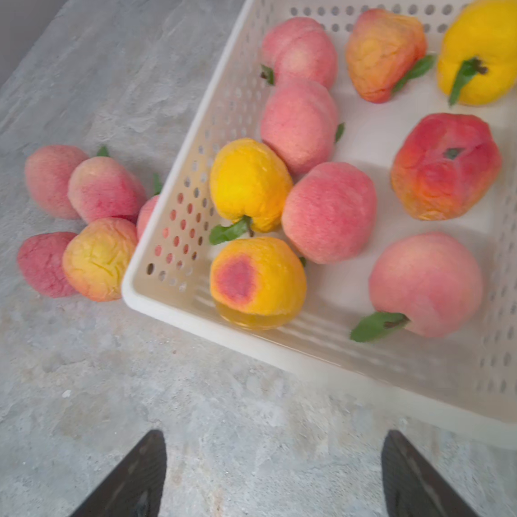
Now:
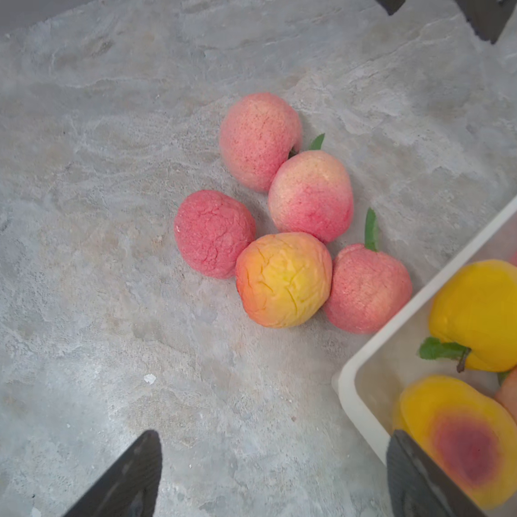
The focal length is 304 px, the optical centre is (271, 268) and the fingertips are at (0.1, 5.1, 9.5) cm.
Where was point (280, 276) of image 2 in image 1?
[82, 256]
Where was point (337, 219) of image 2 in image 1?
[118, 195]
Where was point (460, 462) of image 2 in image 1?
[235, 290]
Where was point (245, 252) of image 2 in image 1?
[63, 258]
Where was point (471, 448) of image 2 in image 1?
[238, 276]
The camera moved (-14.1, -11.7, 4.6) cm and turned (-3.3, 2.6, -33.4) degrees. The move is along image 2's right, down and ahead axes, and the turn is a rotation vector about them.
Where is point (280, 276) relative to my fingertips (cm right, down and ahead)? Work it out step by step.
Same point in image 1: (82, 256)
Lens distortion: small
Corrected for the turn = (82, 256) rotated by (3.3, -2.6, 33.4) degrees = (105, 128)
Disparity in x = 105 - 280 = -175 px
Pixels from centre = 105 - 271 = -166 px
Depth = (focal length × move right - pixels from centre × move ahead) / disparity = (304 × (-14.1) - (-166) × 4.6) / (-175) = (-4286.4 - (-763.6)) / (-175) = -3522.8 / (-175) = 20.1 cm
Right of the camera = (x - centre x) × depth / focal length = (280 - 271) × 20.1 / 304 = 0.6 cm
Down from the camera = (y - centre y) × depth / focal length = (276 - 268) × 20.1 / 304 = 0.5 cm
From the fingertips = (right, down, depth) - fingertips = (0.6, 0.5, 20.1) - (0.1, 5.1, 9.5) = (0.5, -4.6, 10.6) cm
Would the fingertips close on that exact spot? no
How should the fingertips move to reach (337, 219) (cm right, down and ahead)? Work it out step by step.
Same point in image 1: (118, 195)
Lens distortion: small
Corrected for the turn = (118, 195) rotated by (3.3, -2.6, 33.4) degrees = (171, 95)
Disparity in x = 171 - 337 = -166 px
Pixels from centre = 171 - 271 = -100 px
Depth = (focal length × move right - pixels from centre × move ahead) / disparity = (304 × (-14.1) - (-100) × 4.6) / (-166) = (-4286.4 - (-460)) / (-166) = -3826.4 / (-166) = 23.1 cm
Right of the camera ≈ 5.0 cm
Down from the camera ≈ -3.5 cm
From the fingertips = (right, down, depth) - fingertips = (5.0, -3.5, 23.1) - (0.1, 5.1, 9.5) = (4.9, -8.6, 13.6) cm
Would the fingertips close on that exact spot? no
